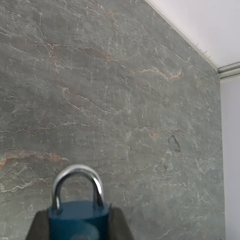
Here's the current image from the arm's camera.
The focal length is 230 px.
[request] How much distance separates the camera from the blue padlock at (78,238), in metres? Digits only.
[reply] 0.085
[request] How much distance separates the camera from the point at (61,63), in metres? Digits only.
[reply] 0.353
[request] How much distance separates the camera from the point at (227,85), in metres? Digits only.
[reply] 0.810
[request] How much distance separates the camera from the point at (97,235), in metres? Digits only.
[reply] 0.087
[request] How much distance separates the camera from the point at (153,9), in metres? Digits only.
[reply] 0.578
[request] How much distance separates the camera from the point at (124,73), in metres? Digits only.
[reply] 0.465
